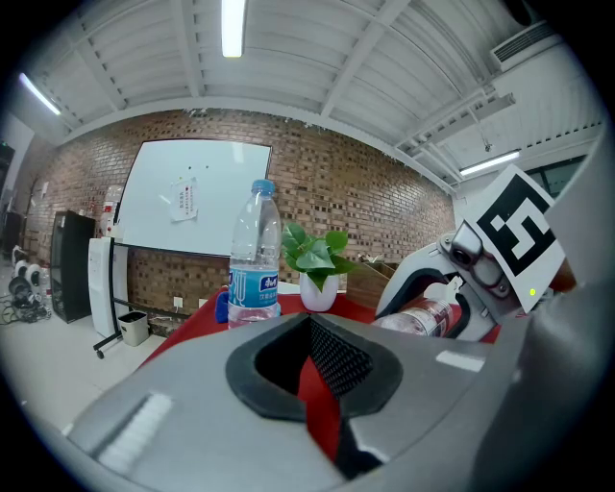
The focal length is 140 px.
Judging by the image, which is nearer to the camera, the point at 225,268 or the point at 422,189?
the point at 225,268

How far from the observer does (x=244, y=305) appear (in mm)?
164

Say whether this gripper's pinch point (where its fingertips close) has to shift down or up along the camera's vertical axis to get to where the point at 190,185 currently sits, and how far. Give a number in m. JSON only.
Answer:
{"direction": "up", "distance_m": 0.476}

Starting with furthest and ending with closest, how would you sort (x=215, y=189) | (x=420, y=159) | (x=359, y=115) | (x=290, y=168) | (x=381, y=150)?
(x=420, y=159) → (x=381, y=150) → (x=359, y=115) → (x=290, y=168) → (x=215, y=189)

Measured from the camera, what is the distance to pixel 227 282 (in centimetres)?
113.5

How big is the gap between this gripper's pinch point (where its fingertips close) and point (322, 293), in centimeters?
20.9

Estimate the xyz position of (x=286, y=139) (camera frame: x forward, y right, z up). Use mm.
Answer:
(1379, -233, 1155)

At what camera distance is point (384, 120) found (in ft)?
5.146

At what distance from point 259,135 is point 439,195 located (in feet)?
11.449

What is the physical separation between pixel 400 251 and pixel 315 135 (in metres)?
1.842

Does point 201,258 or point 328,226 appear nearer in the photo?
point 201,258

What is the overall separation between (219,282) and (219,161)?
38.51 inches

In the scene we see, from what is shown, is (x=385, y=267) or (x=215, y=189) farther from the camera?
(x=215, y=189)

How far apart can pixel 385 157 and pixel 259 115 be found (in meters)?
1.831

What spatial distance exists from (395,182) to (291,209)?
1.657m

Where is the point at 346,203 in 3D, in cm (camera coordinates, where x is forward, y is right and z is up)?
(155.5, 42.6, 46.7)

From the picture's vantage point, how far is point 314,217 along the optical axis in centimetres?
142.2

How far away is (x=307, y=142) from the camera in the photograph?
1456 millimetres

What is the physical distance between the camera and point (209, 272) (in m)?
1.091

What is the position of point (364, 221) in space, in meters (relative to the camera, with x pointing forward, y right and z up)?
(1.619, 0.659, 0.276)

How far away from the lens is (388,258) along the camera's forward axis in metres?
1.712

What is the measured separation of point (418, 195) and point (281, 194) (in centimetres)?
229.1

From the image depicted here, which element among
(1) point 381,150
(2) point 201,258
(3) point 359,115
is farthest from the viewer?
(1) point 381,150

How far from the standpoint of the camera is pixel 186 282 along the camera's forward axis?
1.020 m

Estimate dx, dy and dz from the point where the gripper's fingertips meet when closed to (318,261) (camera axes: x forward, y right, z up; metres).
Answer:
(0.190, 0.014, 0.018)

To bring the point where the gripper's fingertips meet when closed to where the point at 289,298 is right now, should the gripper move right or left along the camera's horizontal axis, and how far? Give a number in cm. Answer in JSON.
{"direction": "left", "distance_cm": 5.9}

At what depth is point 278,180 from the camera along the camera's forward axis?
132.7cm
